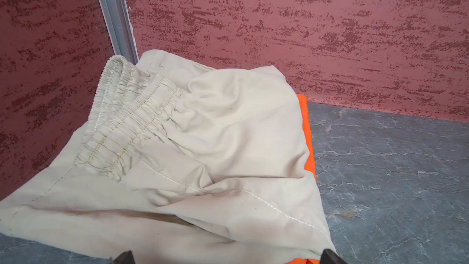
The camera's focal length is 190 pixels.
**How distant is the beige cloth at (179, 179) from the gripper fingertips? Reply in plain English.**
Estimated at 9.4 centimeters.

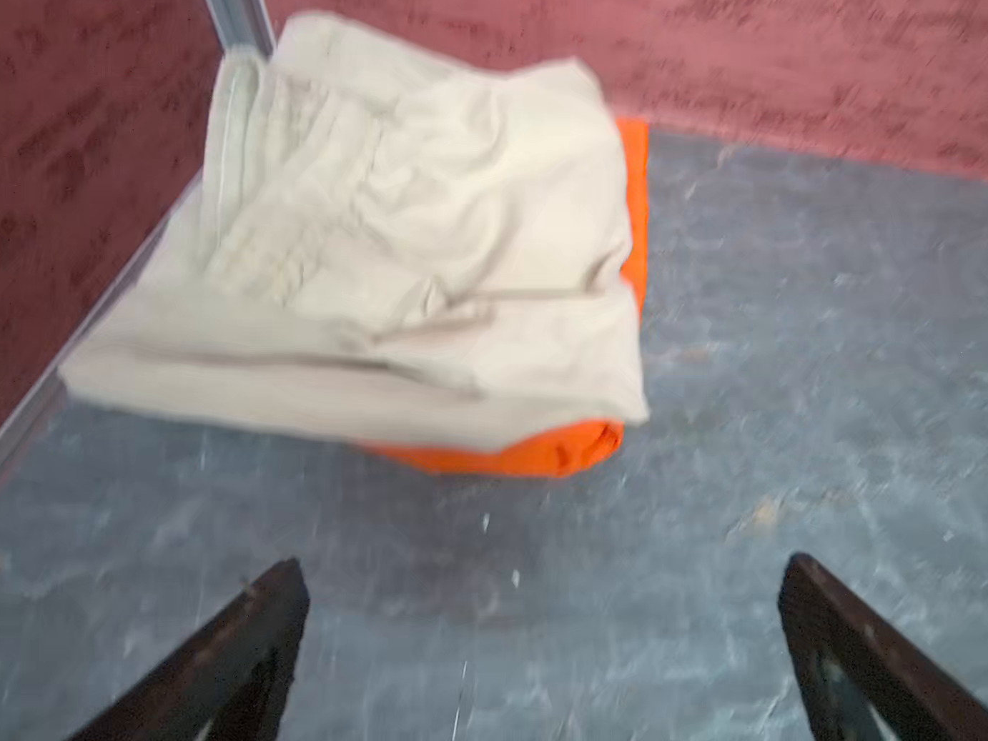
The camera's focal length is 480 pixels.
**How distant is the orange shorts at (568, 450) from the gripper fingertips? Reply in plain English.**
Estimated at 16.9 centimeters.

